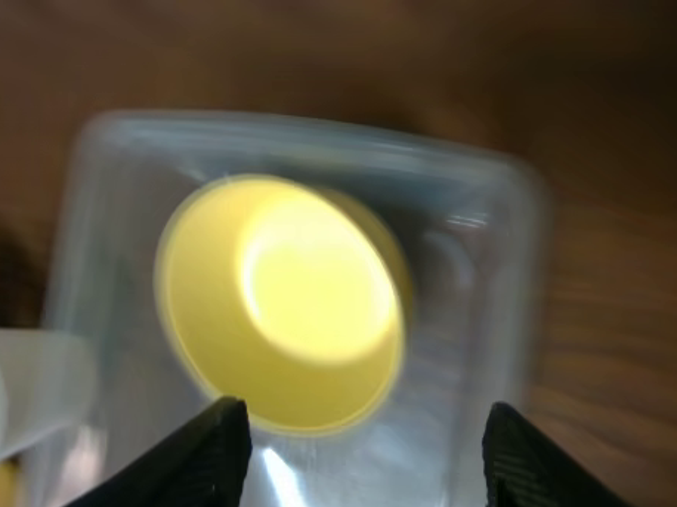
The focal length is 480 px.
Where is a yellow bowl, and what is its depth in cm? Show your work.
Pixel: (278, 293)
Endpoints: (267, 427), (291, 184)
Apparent span = √((291 − 267)² + (427 − 184)²) = 244 px
Real span ≈ 11.0 cm
Distance from the camera = focal length × real span ÷ apparent span = 480 × 11.0 ÷ 244 = 21.6 cm
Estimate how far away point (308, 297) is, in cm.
23.4
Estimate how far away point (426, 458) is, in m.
0.259
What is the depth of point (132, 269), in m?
0.301
